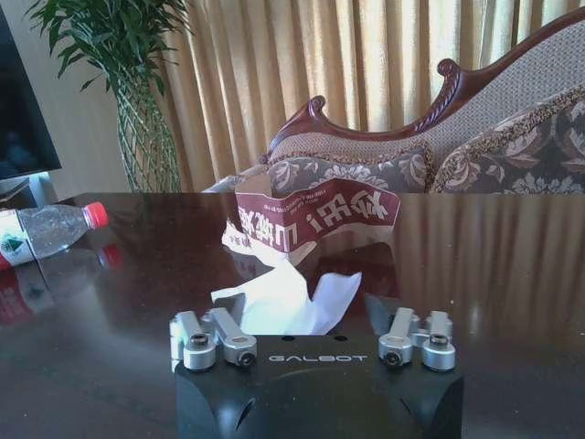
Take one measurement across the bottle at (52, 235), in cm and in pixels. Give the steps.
Real span ≈ 5.7 cm
Edges: (49, 206), (55, 252)
Span in pixels = sqrt((55 - 49)^2 + (252 - 206)^2) = 46 px
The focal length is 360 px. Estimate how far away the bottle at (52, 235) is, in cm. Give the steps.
Distance = focal length * real span / span in pixels = 360 * 5.7 / 46 = 44.6 cm
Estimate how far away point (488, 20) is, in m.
1.698
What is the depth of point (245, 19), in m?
2.202
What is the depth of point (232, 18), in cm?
223.0
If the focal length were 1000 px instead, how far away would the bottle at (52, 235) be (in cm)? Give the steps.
Distance = focal length * real span / span in pixels = 1000 * 5.7 / 46 = 123.9 cm
